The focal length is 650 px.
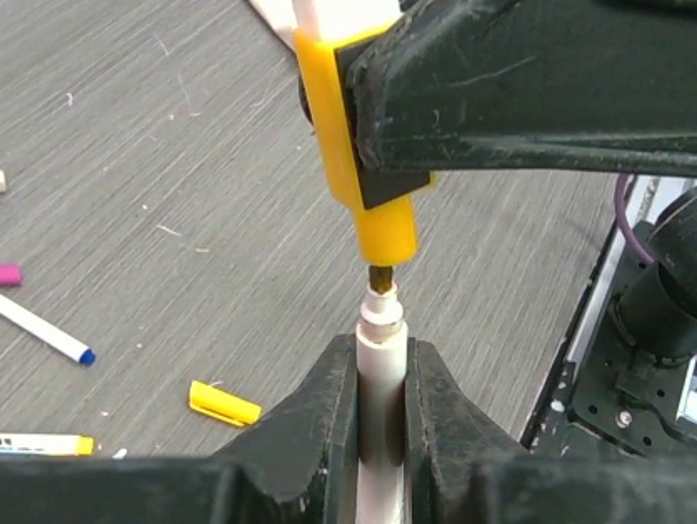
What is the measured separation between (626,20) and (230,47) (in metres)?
0.51

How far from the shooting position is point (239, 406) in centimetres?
37.2

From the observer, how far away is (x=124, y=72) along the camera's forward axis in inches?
20.25

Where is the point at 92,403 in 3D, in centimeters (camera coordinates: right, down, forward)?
(-14.2, 7.8, 36.8)

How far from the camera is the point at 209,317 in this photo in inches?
16.17

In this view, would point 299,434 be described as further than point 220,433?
No

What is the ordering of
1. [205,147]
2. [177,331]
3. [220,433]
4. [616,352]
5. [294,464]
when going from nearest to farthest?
[294,464]
[220,433]
[177,331]
[616,352]
[205,147]

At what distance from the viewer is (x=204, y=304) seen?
416 millimetres

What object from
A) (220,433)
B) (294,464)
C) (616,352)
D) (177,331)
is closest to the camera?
(294,464)

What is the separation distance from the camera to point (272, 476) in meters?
0.07

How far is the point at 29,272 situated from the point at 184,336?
0.332 feet

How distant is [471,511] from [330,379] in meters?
0.07

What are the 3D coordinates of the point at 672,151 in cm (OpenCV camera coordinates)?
(4.8, -1.6, 9.3)

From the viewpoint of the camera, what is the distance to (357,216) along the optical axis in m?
0.09

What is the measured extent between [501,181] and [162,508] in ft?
1.70

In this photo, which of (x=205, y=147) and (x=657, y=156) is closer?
(x=657, y=156)

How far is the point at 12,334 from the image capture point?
0.38 metres

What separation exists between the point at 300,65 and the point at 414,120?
0.02 metres

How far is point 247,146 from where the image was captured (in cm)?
49.6

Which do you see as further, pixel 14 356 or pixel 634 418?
pixel 634 418

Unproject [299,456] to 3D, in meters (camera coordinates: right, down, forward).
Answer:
(-0.006, 0.024, 0.082)

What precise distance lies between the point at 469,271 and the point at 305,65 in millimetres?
401

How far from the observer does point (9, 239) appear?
1.362ft
